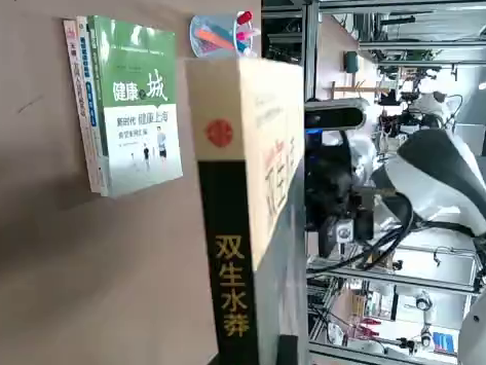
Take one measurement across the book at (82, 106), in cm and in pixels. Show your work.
Physical size: about 22.8 cm
Edge pixels: (69, 20), (96, 193)
Size in pixels = sqrt((96 - 69)^2 + (193 - 20)^2) = 175 px
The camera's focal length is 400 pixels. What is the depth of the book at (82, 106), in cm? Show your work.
Distance = focal length * physical size / size in pixels = 400 * 22.8 / 175 = 52.1 cm
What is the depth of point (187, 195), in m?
0.84
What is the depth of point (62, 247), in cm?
54.6
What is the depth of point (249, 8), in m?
1.03
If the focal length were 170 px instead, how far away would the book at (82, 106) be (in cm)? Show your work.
Distance = focal length * physical size / size in pixels = 170 * 22.8 / 175 = 22.1 cm
